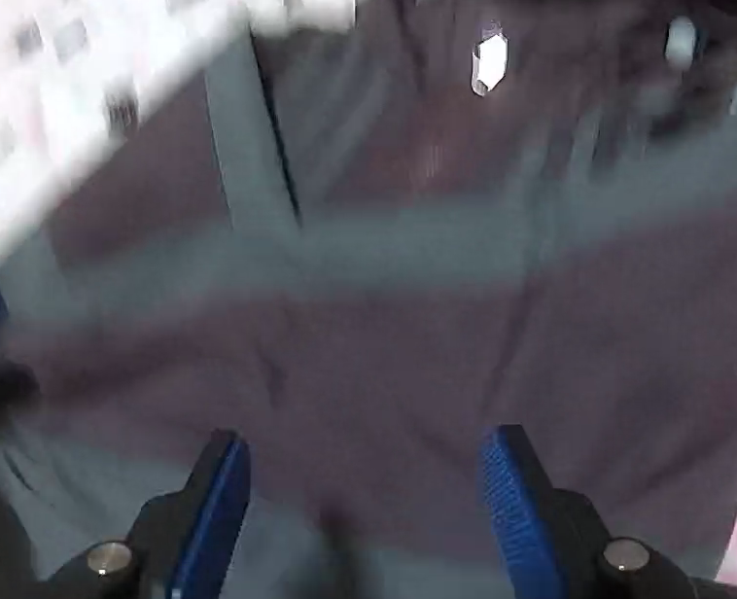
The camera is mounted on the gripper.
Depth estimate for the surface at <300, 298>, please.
It's about 21.0 cm away.

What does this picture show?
A gripper's two fingers are held over a blurry, dark maroon and grey-green striped piece of fabric, with a white patterned surface at the top left.

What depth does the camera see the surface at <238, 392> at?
It's about 20.1 cm away.

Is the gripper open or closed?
It is open.

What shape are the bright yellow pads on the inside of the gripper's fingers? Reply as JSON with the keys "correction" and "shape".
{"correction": "The pads are blue, not yellow.", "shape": "long and narrow"}

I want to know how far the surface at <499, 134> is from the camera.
Depth: 21.2 cm.

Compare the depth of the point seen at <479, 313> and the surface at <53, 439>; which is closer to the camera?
The point seen at <479, 313> is the nearer one.

